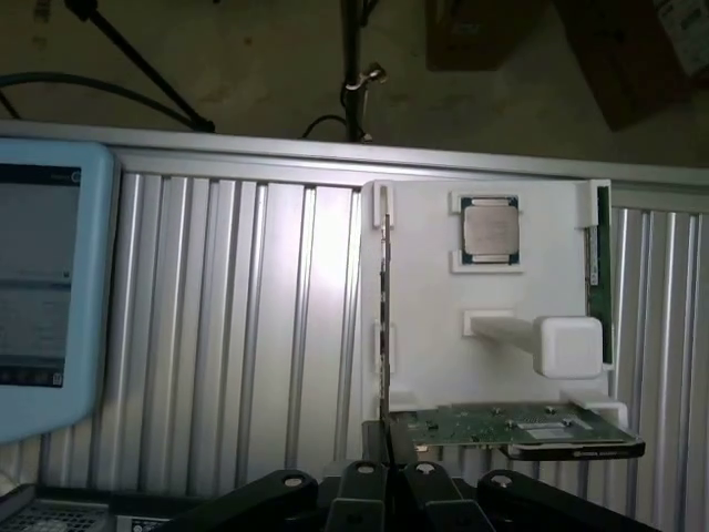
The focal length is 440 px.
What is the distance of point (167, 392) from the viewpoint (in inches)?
13.82

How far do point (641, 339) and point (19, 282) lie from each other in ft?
1.62

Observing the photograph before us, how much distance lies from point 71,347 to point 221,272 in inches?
4.72

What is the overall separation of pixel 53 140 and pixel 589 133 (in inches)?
51.77

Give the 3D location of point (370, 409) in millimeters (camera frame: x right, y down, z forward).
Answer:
(13, 110, 347)

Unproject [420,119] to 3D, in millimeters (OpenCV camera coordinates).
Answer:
(189, -430, 1230)

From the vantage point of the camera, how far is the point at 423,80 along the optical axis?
48.87 inches

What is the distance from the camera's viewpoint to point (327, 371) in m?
0.36

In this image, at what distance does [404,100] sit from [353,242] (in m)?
1.00

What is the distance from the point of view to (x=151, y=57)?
4.066ft

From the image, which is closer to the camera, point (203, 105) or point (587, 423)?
point (587, 423)

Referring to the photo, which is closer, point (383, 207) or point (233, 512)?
point (233, 512)

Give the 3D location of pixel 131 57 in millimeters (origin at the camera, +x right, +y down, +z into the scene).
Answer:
(-364, -351, 707)

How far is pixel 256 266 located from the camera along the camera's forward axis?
14.15 inches

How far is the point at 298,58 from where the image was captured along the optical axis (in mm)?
1241

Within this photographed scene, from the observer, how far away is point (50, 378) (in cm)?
31.8

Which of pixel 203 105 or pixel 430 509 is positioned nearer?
pixel 430 509

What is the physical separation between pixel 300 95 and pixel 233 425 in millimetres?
1078

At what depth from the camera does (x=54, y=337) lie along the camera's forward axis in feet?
1.05

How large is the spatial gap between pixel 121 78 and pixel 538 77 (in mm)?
1197

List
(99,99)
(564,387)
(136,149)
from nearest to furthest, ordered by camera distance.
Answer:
(564,387)
(136,149)
(99,99)

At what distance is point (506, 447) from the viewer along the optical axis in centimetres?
27.6

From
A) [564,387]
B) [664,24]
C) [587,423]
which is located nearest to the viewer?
[587,423]
